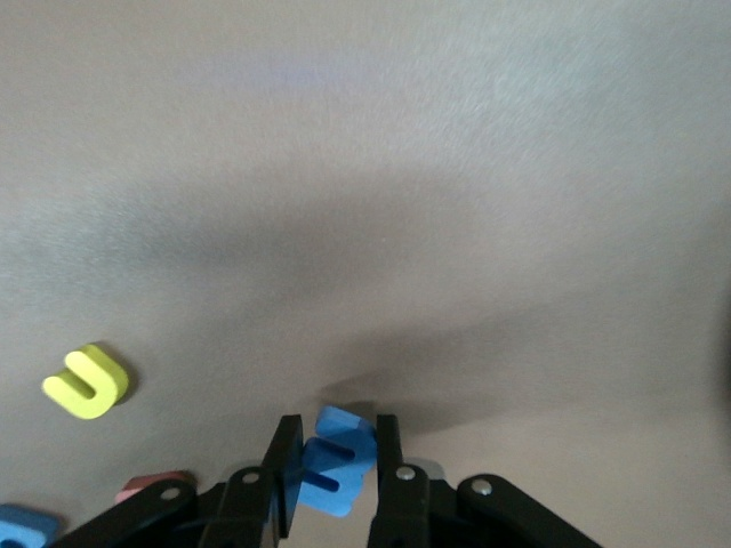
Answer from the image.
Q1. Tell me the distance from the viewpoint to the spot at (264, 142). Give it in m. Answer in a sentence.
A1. The distance between the lens and the spot at (264, 142) is 0.149 metres.

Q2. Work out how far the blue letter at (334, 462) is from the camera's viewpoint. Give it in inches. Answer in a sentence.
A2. The blue letter at (334, 462) has a depth from the camera of 5.9 inches.

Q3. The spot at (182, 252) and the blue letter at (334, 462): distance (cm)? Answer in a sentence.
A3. In the real scene, the spot at (182, 252) and the blue letter at (334, 462) are separated by 9.1 centimetres, point to point.

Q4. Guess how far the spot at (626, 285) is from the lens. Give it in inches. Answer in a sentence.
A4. In this image, the depth of the spot at (626, 285) is roughly 6.3 inches.

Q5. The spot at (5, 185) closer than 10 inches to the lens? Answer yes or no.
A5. Yes.

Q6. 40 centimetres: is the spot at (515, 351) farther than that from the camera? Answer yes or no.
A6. No.

